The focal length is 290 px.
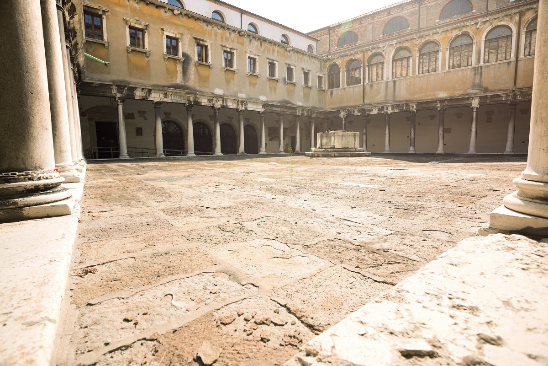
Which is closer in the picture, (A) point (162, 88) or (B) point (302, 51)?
(A) point (162, 88)

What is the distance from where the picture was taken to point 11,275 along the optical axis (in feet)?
4.71

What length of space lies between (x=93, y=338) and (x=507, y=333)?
1559mm

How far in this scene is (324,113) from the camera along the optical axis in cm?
2514

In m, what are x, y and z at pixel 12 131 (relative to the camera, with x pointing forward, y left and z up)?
(2.49, 2.27, 0.44)

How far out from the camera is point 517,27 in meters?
16.5

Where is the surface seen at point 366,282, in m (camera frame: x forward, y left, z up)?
(1.62, -0.52, -0.56)

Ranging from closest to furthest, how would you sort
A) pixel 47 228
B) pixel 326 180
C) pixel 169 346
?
pixel 169 346 → pixel 47 228 → pixel 326 180

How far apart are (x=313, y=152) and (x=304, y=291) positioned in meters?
15.5

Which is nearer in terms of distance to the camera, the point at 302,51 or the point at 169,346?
the point at 169,346

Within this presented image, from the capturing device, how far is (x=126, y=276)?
68.4 inches

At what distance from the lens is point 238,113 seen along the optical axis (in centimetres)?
2047

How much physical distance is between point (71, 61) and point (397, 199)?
1130 centimetres

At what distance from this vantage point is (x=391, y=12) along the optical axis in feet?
86.4

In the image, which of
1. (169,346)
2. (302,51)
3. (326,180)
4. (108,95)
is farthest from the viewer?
(302,51)

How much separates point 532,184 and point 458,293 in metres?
1.31

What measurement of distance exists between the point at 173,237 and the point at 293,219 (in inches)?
46.1

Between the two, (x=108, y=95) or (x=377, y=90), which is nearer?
(x=108, y=95)

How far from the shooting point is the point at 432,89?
1969 cm

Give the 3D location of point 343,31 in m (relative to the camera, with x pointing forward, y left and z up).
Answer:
(29.61, -7.12, 15.54)

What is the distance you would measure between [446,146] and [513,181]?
22.4 meters

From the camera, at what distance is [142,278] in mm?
1702

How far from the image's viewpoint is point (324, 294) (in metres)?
1.51
